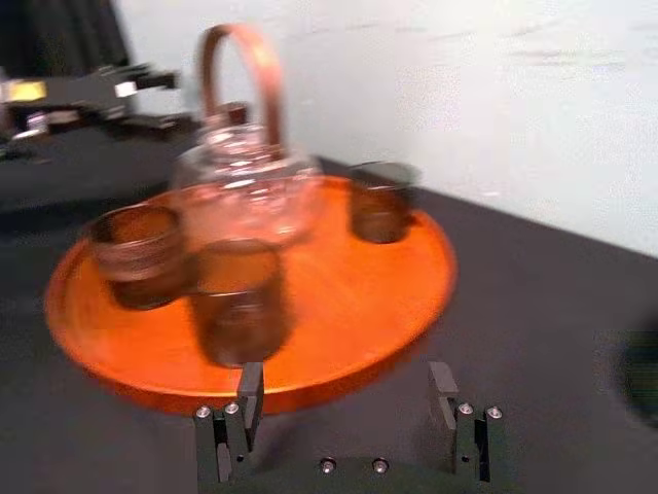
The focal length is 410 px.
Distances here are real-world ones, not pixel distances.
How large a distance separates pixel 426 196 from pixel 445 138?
7.4 cm

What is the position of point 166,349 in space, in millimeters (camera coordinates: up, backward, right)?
(-66, -277, -113)

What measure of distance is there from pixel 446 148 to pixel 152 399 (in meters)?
0.423

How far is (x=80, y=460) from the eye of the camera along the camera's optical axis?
21.3 cm

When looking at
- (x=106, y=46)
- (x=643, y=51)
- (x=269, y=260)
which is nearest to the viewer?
(x=269, y=260)

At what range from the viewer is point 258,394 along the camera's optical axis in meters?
0.164

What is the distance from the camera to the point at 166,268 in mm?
300

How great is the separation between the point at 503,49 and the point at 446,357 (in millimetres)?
330

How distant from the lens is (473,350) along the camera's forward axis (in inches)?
10.97

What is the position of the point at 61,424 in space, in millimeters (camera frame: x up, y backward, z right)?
(-99, -232, -156)

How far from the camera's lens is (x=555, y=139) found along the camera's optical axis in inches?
16.32

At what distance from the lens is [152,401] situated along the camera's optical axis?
0.772ft

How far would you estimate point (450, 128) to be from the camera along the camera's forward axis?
48.7 cm

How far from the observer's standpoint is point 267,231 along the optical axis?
36.5 cm

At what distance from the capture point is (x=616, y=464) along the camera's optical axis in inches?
8.18

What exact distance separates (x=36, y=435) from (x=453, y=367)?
25.1cm

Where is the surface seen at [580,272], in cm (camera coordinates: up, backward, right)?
(-1.7, -36.1, 22.4)

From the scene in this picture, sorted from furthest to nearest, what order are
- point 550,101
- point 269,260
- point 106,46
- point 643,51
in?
1. point 106,46
2. point 550,101
3. point 643,51
4. point 269,260

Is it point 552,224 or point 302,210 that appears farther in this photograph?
point 552,224

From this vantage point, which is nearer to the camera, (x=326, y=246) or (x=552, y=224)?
(x=326, y=246)

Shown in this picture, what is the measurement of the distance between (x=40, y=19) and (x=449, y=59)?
943mm

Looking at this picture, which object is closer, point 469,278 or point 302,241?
point 469,278

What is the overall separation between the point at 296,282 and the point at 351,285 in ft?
0.152
